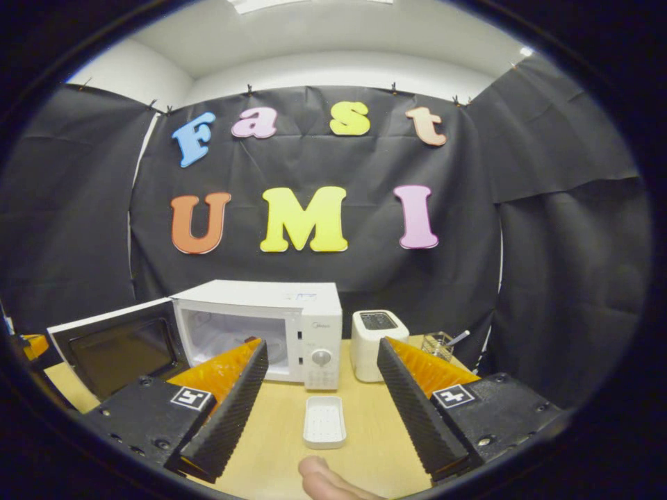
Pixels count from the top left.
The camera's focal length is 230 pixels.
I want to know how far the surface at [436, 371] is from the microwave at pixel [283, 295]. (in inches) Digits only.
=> 20.2
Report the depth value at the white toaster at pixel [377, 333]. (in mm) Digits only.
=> 511
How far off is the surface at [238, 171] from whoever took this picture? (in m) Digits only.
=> 0.887
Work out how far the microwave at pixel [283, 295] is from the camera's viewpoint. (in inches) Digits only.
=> 22.3
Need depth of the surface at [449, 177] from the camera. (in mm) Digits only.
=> 898
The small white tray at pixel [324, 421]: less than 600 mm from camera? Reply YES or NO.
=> YES.
